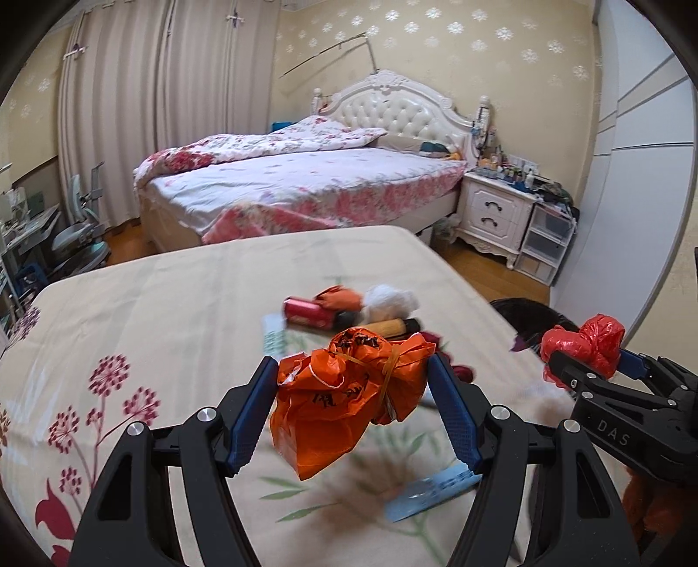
From the viewpoint of this photo, pixel x=328, y=298 is 24 cm away.
Out of the knotted orange bag seen at x=345, y=393 and the table seen at x=153, y=305, closest to the camera is the knotted orange bag.
From the viewpoint of this photo, the bin liner seen at x=524, y=314 is 43 cm away.
In camera coordinates, the white wad seen at x=391, y=301 has a depth of 25 cm.
The distance from the camera to the red can seen at x=308, y=312 is 25 cm.
Between the knotted orange bag seen at x=345, y=393 and pixel x=237, y=504, the distance is 12 cm.
From the camera's viewpoint, the closer of pixel x=299, y=237 and the yellow tube seen at x=393, y=328 is the yellow tube seen at x=393, y=328.
The camera sees pixel x=455, y=413 at a depth of 8 cm.
